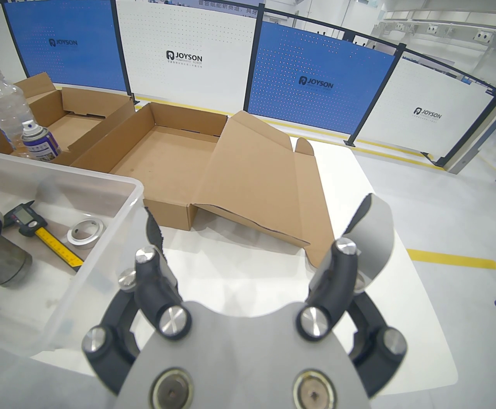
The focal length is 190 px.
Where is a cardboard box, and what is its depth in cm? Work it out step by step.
Pixel: (247, 176)
Edge pixels: (99, 141), (324, 200)
Size in the image = √((324 − 99)² + (200 − 141)²) = 233 px
True size ≈ 47.9 cm
Distance = focal length × true size / size in the image = 190 × 47.9 / 233 = 39.1 cm
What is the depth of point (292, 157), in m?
0.50
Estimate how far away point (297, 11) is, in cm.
201.0
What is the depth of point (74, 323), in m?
0.16
